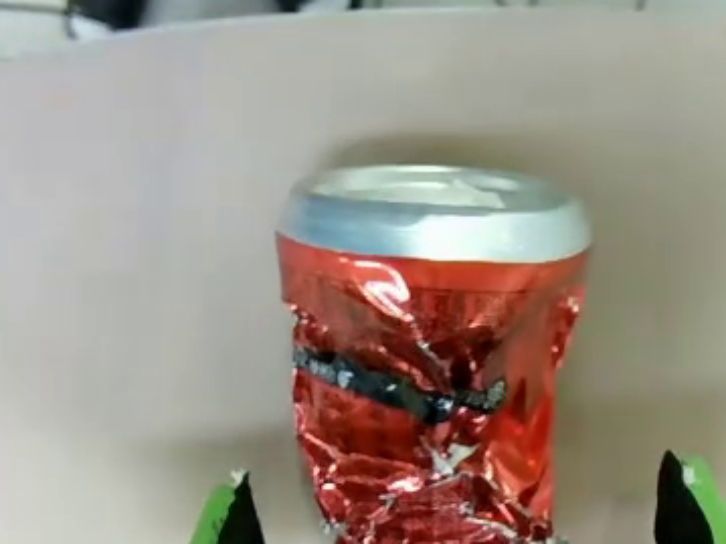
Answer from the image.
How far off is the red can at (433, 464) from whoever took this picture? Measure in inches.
Its depth is about 4.5 inches.
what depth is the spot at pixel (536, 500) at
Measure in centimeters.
Looks like 11.9 centimeters.
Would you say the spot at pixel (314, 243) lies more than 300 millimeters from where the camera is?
no
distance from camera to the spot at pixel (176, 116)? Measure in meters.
Maybe 0.141 meters.
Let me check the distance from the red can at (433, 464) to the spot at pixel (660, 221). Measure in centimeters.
Best guess: 6.8 centimeters.
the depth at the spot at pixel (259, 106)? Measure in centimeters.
The spot at pixel (259, 106) sits about 14.0 centimeters away.
